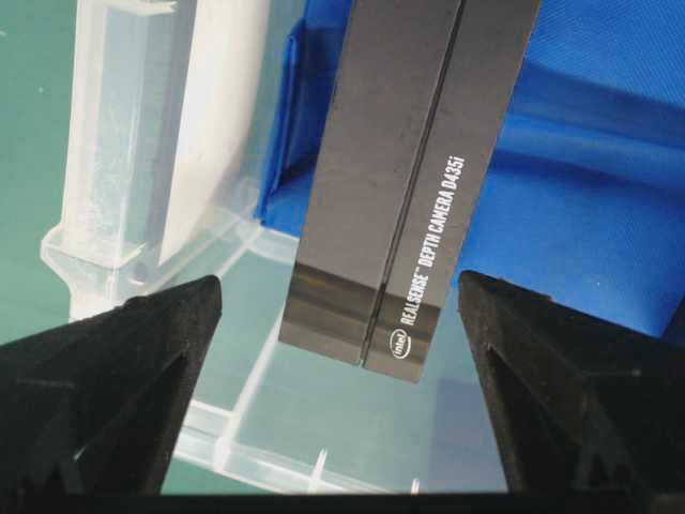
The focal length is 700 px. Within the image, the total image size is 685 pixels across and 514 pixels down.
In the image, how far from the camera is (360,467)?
247 mm

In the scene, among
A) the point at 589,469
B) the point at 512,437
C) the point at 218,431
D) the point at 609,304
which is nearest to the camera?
the point at 589,469

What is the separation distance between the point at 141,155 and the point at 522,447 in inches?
4.94

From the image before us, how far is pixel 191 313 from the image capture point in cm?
14.6

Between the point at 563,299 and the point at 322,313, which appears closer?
the point at 322,313

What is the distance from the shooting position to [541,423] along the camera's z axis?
124 millimetres

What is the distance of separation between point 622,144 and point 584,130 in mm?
16

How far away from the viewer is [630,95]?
0.274 m

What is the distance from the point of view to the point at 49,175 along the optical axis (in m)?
0.375

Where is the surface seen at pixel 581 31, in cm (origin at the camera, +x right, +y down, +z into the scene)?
(9.3, -9.0, 26.7)

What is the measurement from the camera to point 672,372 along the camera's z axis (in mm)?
95

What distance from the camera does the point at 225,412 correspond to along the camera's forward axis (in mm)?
241

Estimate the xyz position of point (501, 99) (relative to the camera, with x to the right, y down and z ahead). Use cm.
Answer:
(4.8, -4.9, 20.3)

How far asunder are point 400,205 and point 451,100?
0.036 meters

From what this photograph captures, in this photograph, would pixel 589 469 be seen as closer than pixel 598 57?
Yes

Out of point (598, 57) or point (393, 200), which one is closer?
point (393, 200)

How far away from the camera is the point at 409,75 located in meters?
0.205

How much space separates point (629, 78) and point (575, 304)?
0.328ft

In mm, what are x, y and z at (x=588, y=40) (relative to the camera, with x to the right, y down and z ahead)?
(96, -87, 268)

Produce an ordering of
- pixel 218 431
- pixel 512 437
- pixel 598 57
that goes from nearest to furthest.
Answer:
pixel 512 437, pixel 218 431, pixel 598 57

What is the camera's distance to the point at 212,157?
241 mm

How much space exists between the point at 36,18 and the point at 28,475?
315 mm

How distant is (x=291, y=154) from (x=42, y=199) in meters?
0.162
